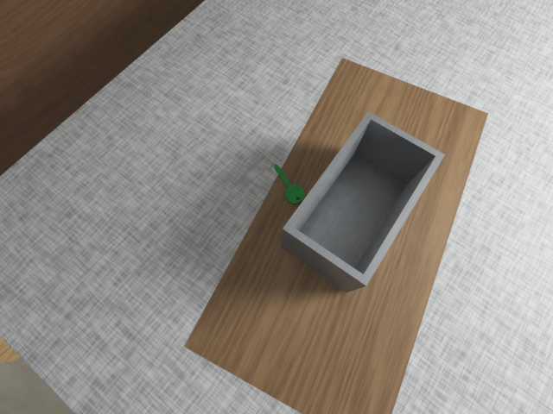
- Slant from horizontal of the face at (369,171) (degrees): 0
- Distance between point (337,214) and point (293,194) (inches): 2
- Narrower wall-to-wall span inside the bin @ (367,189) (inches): 3
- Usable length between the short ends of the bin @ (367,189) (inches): 5
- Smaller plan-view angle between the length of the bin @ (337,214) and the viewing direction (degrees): 34
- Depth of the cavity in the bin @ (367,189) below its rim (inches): 3
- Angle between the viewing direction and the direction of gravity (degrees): 19
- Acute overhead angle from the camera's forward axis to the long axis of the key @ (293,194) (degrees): 31
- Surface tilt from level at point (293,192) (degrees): 1
